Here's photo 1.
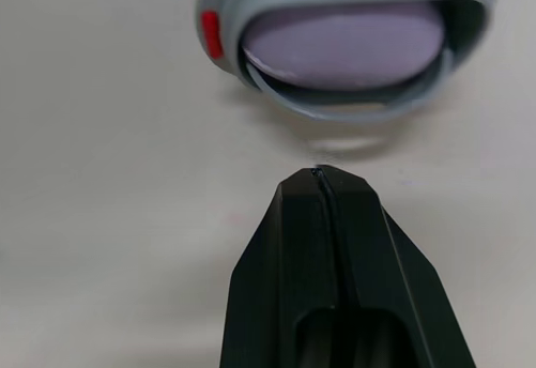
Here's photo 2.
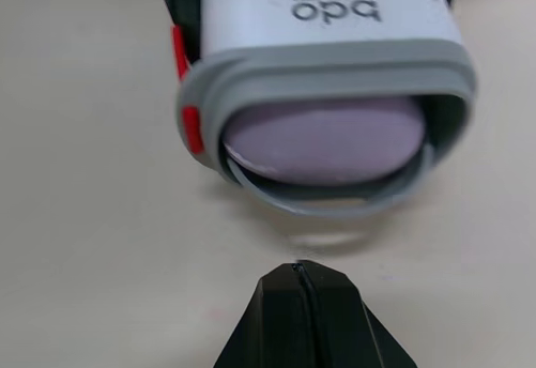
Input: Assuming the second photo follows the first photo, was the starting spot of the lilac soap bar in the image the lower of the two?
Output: no
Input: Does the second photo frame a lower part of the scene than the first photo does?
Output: no
